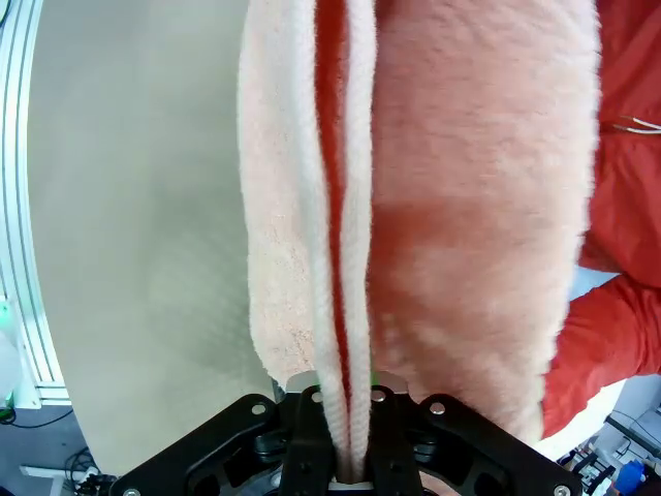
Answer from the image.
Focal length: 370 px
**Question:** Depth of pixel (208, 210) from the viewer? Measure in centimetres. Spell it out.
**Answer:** forty-seven centimetres

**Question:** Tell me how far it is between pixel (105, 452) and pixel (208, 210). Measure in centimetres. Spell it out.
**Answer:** forty-six centimetres

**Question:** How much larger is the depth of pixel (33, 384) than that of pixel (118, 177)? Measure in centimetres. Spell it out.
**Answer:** thirteen centimetres

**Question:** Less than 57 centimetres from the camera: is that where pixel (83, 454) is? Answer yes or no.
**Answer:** no

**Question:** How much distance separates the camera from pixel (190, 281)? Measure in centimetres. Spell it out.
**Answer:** forty-nine centimetres

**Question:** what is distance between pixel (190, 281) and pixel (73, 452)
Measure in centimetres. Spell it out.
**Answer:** one hundred seventy centimetres

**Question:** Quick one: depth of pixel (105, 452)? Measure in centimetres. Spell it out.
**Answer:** fifty centimetres

